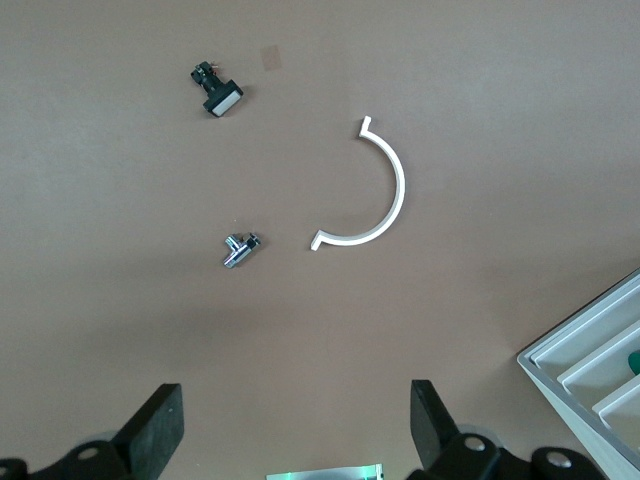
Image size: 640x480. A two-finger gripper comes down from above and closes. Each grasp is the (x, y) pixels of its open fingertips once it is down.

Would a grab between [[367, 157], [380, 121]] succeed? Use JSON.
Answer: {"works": true}

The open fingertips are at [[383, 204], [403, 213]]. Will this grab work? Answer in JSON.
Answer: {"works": true}

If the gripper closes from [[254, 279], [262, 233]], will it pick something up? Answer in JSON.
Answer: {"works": false, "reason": "slips"}

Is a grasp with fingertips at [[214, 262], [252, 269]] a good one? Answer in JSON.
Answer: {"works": false, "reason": "slips"}

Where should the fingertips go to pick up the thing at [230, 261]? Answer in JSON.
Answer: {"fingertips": [[211, 235], [270, 256]]}

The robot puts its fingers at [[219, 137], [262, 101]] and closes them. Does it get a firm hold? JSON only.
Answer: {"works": false, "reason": "misses"}

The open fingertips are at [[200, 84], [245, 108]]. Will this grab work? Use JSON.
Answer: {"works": false, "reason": "slips"}

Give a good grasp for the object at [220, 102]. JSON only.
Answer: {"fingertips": [[200, 111], [240, 76]]}

